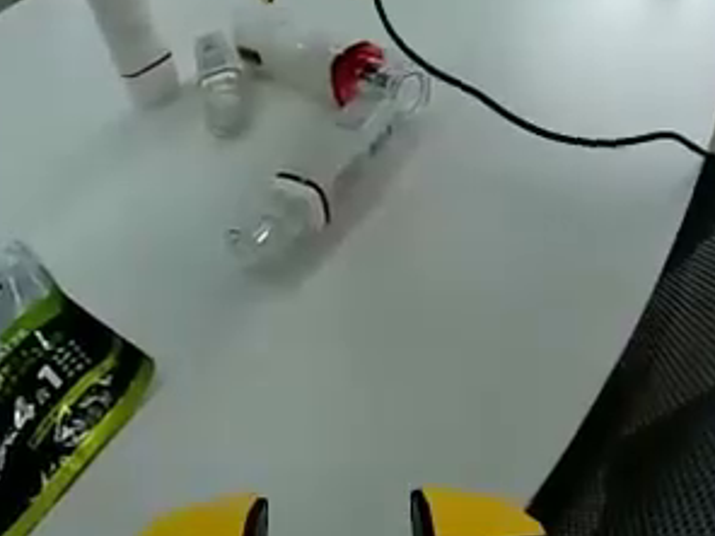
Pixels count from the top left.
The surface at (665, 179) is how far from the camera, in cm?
25.2 cm
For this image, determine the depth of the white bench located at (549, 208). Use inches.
9.6 in
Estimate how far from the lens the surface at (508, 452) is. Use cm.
17.0 cm
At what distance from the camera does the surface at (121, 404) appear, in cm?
19.3 cm
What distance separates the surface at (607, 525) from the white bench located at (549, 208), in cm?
15.3 cm
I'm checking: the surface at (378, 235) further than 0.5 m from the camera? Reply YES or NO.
NO
